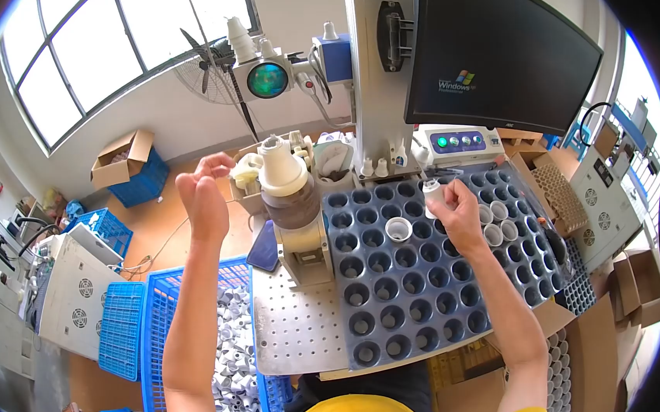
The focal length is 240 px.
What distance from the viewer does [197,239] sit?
0.772ft

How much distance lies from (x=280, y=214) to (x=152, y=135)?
2292 millimetres

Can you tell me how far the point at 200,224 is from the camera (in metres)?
0.232

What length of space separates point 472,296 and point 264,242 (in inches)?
18.33

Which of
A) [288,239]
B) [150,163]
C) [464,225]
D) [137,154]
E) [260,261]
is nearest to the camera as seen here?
[464,225]

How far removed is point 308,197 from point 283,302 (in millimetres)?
262

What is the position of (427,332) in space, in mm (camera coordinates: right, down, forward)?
(174, 216, 349)

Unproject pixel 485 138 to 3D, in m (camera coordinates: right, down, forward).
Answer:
(0.533, -0.240, 0.667)

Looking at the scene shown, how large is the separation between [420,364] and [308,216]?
16.99 inches

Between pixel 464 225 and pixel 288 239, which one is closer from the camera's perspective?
pixel 464 225

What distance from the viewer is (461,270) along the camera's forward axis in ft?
1.366

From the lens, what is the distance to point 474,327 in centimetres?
36.6

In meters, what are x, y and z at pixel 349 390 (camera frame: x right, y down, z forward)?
(0.048, 0.386, 0.390)

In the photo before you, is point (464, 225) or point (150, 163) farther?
point (150, 163)

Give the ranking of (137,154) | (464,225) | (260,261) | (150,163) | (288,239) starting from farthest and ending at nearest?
(150,163) > (137,154) > (260,261) > (288,239) > (464,225)

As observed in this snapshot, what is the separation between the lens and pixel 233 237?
167.0 centimetres

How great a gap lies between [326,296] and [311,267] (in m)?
0.067

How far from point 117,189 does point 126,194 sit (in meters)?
0.126

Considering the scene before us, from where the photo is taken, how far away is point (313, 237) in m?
0.370

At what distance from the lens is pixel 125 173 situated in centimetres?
147.1

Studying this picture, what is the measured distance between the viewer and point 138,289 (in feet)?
3.150

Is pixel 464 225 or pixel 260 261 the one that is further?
pixel 260 261

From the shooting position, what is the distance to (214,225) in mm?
238
